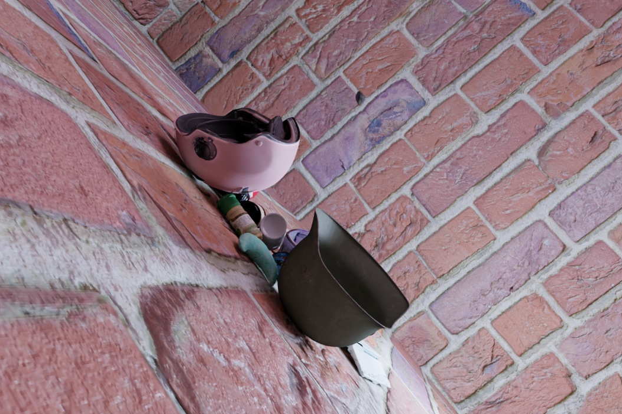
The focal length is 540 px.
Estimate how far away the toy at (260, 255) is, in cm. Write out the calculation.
Opposite edges: (240, 234), (277, 277)
True size ≈ 10.0 cm
Apparent size = √((277 - 240)² + (277 - 234)²) = 57 px
Depth = focal length × true size / apparent size = 540 × 10.0 / 57 = 94.7 cm
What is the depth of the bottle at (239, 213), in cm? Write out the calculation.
Opposite edges: (226, 194), (260, 239)
True size ≈ 10.9 cm
Apparent size = √((260 - 226)² + (239 - 194)²) = 56 px
Depth = focal length × true size / apparent size = 540 × 10.9 / 56 = 105.1 cm
